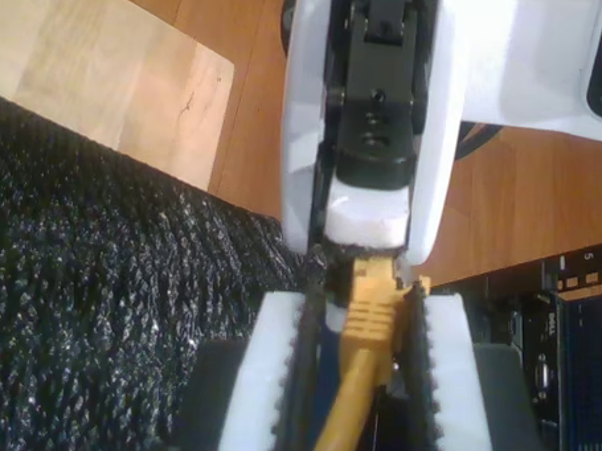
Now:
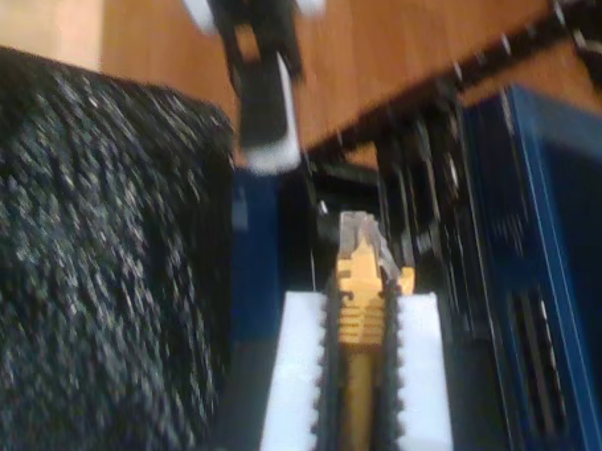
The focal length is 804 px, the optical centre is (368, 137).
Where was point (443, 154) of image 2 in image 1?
[538, 354]
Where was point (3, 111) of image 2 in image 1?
[128, 229]
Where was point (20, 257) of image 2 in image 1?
[113, 378]
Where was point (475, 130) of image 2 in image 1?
[573, 330]
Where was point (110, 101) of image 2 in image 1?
[222, 227]
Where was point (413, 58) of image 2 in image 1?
[477, 186]
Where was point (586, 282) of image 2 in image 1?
out of view
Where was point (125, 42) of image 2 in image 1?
hidden
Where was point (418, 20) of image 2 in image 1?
[488, 148]
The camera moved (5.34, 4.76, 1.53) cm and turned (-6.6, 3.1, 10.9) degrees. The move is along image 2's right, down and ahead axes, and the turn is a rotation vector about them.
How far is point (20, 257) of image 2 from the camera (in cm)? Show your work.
Same point in image 1: (113, 378)
Lens distortion: small
Without the rotation = (113, 378) rotated by (6.6, -3.1, -10.9) degrees = (114, 331)
Disparity in x = 114 - 20 = 94 px
Pixels from centre = 114 - 368 = -254 px
Depth = (focal length * move right - pixels from centre * move ahead) / disparity = (804 * 5.34 - (-254) * 1.53) / 94 = (4293.36 - (-388.62)) / 94 = 4681.98 / 94 = 49.8 cm
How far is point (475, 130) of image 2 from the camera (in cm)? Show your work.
Same point in image 1: (573, 330)
Lens distortion: small
Without the rotation = (573, 330) rotated by (6.6, -3.1, -10.9) degrees = (547, 196)
Disparity in x = 547 - 475 = 72 px
Pixels from centre = 547 - 368 = 179 px
Depth = (focal length * move right - pixels from centre * move ahead) / disparity = (804 * 5.34 - 179 * 1.53) / 72 = (4293.36 - 273.87) / 72 = 4019.49 / 72 = 55.8 cm
